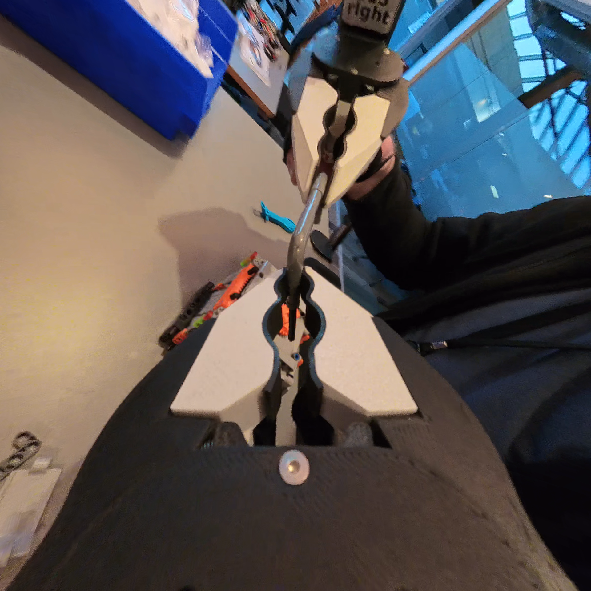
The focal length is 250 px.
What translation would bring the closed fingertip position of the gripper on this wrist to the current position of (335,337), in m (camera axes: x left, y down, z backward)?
(-0.014, 0.030, 0.066)

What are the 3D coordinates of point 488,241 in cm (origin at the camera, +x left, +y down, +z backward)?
(-29.9, -8.3, -38.3)

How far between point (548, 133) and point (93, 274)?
4.696 metres

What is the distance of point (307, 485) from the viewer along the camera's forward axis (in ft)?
0.153

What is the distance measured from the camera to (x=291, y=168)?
0.722ft

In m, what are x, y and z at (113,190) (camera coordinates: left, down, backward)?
(0.187, -0.108, -0.254)

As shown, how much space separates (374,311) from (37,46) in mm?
2783

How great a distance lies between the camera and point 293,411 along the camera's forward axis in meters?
0.323

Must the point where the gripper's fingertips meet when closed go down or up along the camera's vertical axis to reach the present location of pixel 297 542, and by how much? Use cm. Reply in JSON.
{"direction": "down", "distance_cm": 5.6}

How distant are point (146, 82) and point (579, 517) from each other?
22.53 inches

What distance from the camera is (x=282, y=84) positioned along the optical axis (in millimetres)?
1649

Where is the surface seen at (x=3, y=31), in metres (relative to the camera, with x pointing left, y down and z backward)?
(0.274, -0.248, -0.233)

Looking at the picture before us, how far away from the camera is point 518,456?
0.785ft

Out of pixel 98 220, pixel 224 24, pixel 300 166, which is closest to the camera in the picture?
pixel 300 166

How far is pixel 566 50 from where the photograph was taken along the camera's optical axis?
260.8 centimetres

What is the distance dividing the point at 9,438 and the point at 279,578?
21.5cm

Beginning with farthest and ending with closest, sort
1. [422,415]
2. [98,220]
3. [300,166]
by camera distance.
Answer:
[98,220] > [300,166] > [422,415]

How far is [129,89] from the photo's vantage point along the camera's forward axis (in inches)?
11.01

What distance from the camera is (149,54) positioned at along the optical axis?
0.248 m

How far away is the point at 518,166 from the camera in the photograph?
2.257m

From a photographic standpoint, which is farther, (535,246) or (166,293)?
(535,246)

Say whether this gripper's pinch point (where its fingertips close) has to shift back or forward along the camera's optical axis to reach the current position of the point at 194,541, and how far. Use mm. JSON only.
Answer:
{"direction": "back", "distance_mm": 111}

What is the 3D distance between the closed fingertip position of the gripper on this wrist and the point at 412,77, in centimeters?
441.5

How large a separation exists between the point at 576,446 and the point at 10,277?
0.476 metres

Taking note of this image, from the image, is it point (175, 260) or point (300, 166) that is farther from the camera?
point (175, 260)

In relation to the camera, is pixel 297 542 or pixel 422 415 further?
pixel 422 415

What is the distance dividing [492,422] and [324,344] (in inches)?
11.22
